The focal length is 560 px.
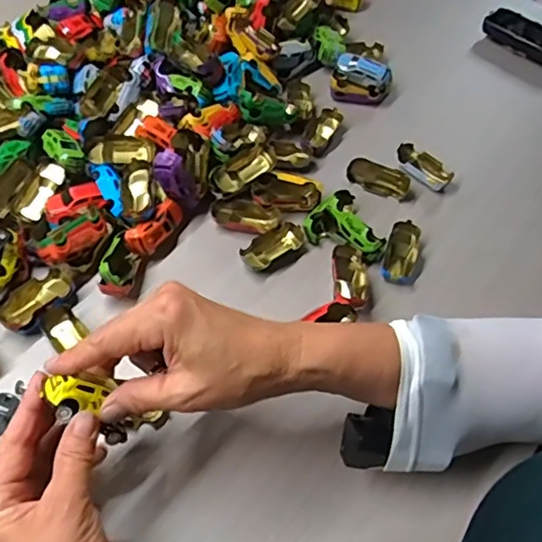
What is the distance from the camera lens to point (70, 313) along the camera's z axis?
0.470 meters

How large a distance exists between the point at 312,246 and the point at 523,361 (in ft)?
0.736

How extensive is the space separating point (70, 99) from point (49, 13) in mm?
143

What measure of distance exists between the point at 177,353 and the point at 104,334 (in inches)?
1.70

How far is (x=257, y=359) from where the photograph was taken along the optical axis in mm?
325

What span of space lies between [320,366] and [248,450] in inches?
4.84

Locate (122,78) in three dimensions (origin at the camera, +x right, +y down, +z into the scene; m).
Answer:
(-0.161, -0.209, 0.613)

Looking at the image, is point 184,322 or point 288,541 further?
point 288,541

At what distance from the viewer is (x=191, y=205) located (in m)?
0.541

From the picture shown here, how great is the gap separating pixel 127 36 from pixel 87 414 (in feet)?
1.615

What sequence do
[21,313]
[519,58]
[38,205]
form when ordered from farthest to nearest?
[519,58] > [38,205] > [21,313]

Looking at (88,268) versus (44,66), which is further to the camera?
(44,66)

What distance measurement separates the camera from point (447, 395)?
0.358m

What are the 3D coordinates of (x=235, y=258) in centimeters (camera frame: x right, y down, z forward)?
(-3.3, -1.1, 52.2)

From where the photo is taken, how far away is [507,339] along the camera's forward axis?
0.379 m

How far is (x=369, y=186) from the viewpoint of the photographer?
1.921ft

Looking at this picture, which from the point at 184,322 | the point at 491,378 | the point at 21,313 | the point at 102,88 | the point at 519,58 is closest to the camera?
the point at 184,322

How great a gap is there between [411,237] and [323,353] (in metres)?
0.235

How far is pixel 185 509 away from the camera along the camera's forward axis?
0.400m

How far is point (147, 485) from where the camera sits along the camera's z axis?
405mm

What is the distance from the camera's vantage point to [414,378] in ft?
1.162

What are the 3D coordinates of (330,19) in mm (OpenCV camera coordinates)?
(77, -325, 728)

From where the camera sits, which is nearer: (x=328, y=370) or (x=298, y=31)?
(x=328, y=370)
